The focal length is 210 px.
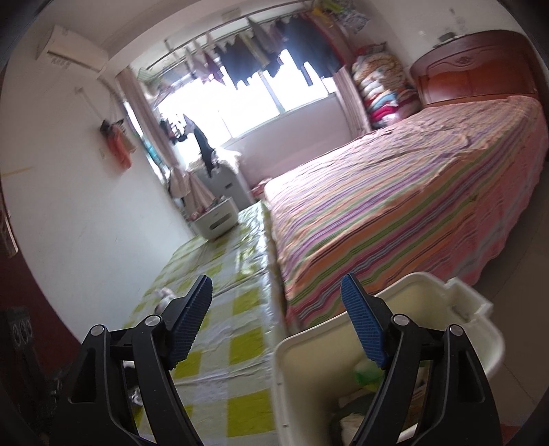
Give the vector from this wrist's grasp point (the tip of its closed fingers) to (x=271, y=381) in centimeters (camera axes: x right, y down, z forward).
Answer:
(-0.6, 13.5, 5.5)

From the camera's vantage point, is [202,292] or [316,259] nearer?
[202,292]

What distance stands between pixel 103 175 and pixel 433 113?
7.878 feet

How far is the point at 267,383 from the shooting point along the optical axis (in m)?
0.184

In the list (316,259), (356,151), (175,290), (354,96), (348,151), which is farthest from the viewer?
(354,96)

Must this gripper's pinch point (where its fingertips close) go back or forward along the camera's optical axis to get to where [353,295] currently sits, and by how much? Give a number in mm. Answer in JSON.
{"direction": "back", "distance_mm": 35}

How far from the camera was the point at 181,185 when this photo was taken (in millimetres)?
1730

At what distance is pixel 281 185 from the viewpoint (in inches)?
49.58

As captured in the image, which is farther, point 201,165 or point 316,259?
point 201,165

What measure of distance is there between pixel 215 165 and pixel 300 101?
155.6 cm

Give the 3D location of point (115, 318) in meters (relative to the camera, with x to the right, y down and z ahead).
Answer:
(-0.681, 0.399, 0.632)

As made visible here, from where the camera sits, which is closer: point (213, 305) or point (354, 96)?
point (213, 305)

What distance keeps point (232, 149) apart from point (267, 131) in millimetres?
519

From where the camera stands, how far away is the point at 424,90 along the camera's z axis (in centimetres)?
148.6

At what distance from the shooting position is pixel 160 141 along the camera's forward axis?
164.3 centimetres

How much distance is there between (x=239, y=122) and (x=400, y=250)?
2.711 metres

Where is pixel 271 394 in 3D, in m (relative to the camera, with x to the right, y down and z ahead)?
(-0.004, 0.177, 0.168)

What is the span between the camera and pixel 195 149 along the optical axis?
2.103m

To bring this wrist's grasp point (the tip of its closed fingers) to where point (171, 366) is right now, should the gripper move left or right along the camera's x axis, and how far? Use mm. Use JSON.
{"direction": "left", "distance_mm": 40}

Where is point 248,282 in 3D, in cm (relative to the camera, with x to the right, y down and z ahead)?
(-5.6, 11.8, 41.8)

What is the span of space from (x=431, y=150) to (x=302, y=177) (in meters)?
0.703

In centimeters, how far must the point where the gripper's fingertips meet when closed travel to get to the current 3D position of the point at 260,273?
31.1

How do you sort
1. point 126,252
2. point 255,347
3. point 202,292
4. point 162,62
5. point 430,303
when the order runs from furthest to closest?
1. point 162,62
2. point 126,252
3. point 255,347
4. point 430,303
5. point 202,292

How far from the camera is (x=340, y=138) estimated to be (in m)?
2.690

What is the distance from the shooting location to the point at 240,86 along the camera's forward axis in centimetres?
215.4

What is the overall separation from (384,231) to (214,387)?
383 millimetres

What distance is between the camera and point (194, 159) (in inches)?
82.76
